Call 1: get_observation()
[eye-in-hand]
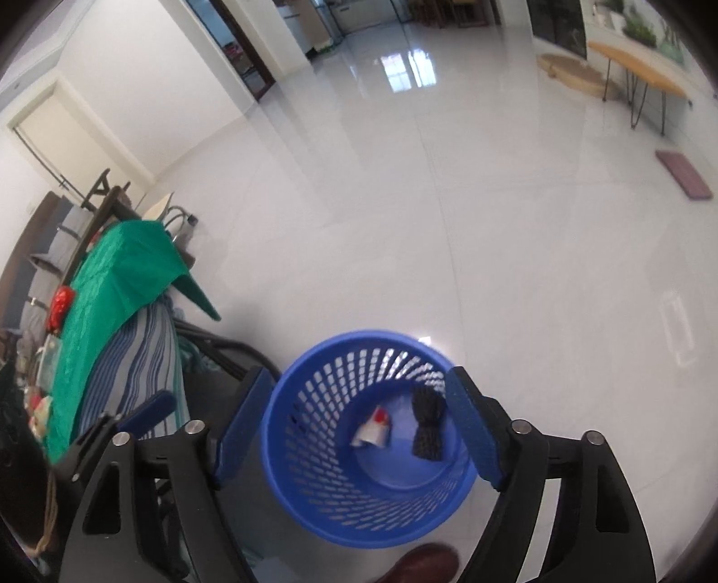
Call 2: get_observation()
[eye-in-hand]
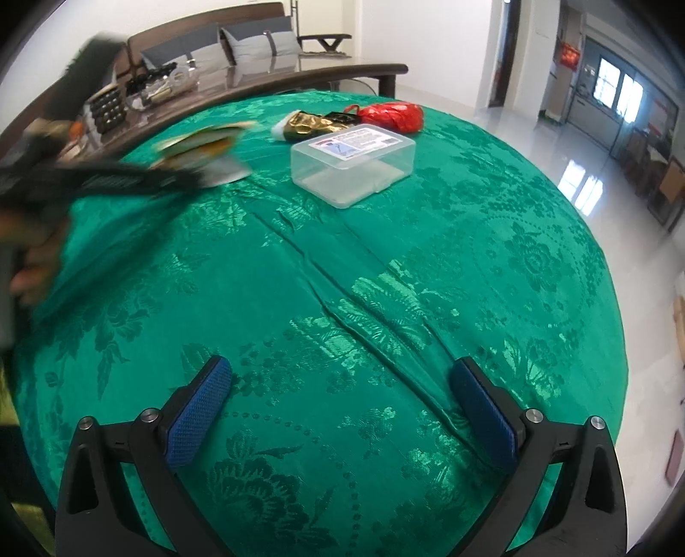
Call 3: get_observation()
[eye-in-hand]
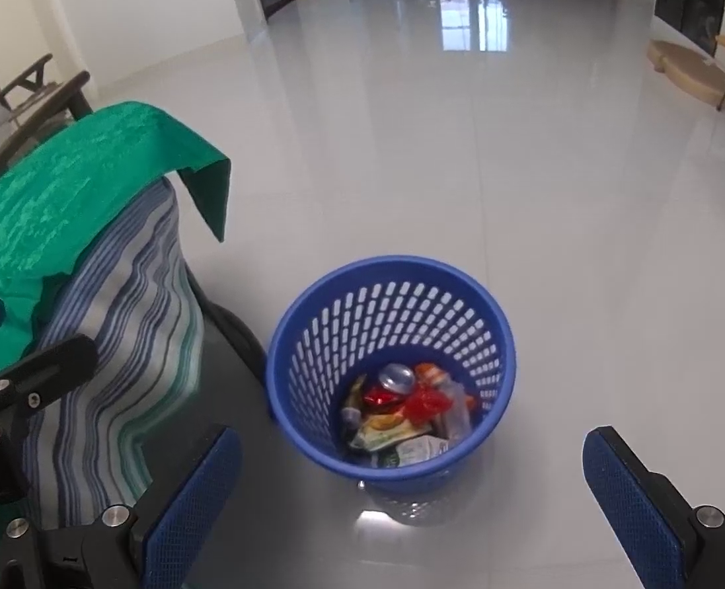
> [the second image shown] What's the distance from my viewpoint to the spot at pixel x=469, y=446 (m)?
The spot at pixel x=469, y=446 sits 0.083 m from the camera.
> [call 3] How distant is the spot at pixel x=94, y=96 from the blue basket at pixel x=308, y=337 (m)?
Measured in 3D, the distance from the blue basket at pixel x=308, y=337 to the spot at pixel x=94, y=96 is 3.373 m.
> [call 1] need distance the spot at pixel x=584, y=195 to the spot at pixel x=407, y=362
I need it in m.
Measured point to point, the spot at pixel x=584, y=195 and the spot at pixel x=407, y=362 are 0.726 m apart.
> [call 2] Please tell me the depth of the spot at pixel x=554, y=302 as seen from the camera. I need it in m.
The spot at pixel x=554, y=302 lies at roughly 0.129 m from the camera.
